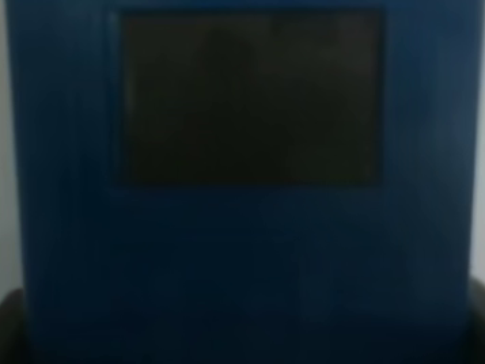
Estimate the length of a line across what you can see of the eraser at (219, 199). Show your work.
Physical size ≈ 5.2 cm
Endpoints: (21, 199), (472, 199)
Size in pixels = 472 - 21 = 451 px
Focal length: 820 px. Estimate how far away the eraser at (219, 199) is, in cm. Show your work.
Distance = focal length · physical size / size in pixels = 820 · 5.2 / 451 = 9.5 cm
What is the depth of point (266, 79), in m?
0.093
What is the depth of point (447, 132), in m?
0.094
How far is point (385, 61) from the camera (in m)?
0.092
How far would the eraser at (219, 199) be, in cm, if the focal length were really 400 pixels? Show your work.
Distance = focal length · physical size / size in pixels = 400 · 5.2 / 451 = 4.6 cm
